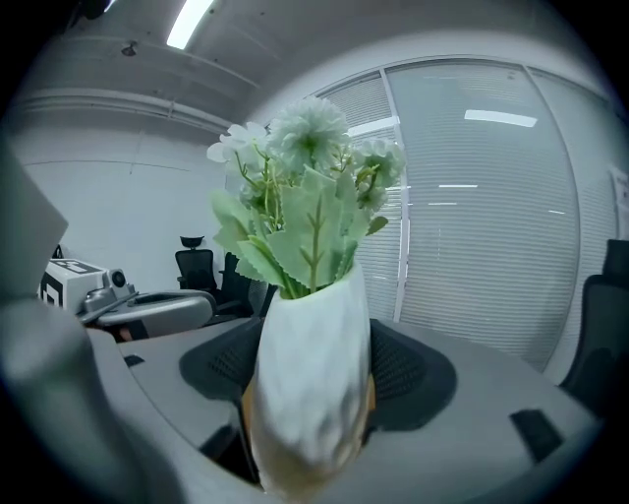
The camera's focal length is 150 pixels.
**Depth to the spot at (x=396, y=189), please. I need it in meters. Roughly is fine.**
0.68 m

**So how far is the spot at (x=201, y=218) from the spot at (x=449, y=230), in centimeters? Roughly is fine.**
259 cm

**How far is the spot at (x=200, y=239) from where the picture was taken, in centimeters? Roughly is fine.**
181 cm

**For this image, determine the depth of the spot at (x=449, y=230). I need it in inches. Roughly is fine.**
22 in

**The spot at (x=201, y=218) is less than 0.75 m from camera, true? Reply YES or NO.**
NO

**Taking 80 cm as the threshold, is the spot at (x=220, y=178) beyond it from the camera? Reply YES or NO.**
YES

